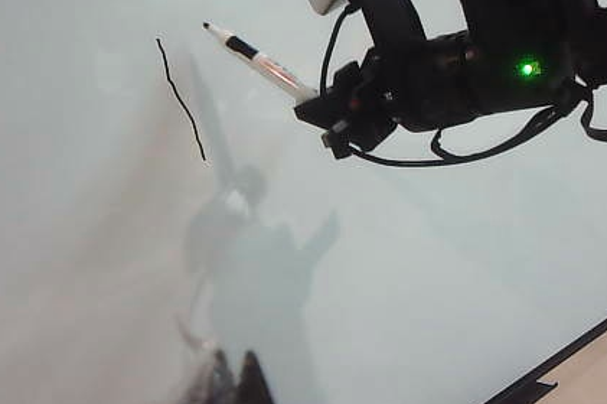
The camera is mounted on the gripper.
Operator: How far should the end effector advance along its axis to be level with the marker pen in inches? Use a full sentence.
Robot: Counting only the direction the gripper points, the marker pen is ahead of the jaw tips by 16.4 inches.
